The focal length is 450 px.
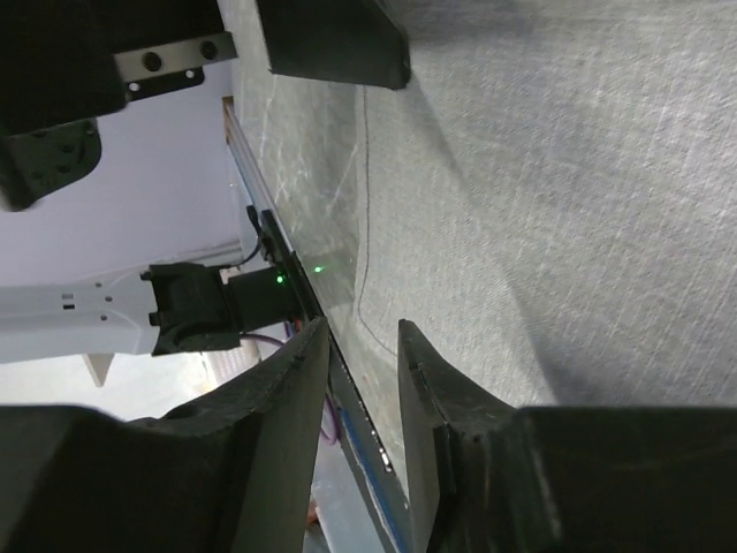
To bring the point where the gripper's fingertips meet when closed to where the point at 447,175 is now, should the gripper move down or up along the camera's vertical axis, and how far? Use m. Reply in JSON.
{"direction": "up", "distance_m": 0.059}

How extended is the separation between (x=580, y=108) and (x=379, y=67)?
0.057 metres

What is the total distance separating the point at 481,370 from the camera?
19.8cm

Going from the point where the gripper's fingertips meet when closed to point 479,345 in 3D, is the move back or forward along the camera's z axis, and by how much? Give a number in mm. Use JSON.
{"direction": "forward", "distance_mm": 44}

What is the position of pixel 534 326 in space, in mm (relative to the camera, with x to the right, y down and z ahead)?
(55, 18, 159)

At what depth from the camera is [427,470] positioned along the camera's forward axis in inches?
2.61

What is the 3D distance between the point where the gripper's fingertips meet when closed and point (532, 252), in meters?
0.063

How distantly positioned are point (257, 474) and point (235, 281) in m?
0.421

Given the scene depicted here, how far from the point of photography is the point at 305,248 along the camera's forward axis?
1.426 ft

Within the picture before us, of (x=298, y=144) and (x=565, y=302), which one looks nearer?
(x=565, y=302)

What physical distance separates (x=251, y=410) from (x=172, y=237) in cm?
76.4

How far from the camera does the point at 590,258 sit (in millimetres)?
131

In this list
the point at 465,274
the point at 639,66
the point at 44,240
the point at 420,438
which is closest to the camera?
the point at 420,438

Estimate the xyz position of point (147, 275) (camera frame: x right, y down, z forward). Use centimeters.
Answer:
(-21.4, 0.2, 42.1)

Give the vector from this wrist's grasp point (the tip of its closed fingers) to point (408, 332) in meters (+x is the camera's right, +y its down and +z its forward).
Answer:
(0.014, -0.002, -0.019)

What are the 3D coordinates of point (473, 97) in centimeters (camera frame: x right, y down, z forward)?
(3.4, -6.3, 16.1)

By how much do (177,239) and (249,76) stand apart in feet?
1.294

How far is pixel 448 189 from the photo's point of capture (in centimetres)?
18.8

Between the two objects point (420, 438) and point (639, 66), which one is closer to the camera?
point (420, 438)

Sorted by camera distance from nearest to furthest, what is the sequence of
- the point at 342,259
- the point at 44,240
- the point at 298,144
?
the point at 342,259
the point at 298,144
the point at 44,240

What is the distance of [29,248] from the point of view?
25.48 inches

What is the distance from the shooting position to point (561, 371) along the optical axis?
152mm

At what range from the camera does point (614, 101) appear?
11.5cm

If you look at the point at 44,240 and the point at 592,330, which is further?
the point at 44,240

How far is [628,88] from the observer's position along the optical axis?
4.37 inches

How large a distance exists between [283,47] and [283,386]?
0.108 m

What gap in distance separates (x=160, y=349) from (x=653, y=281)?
0.413 meters
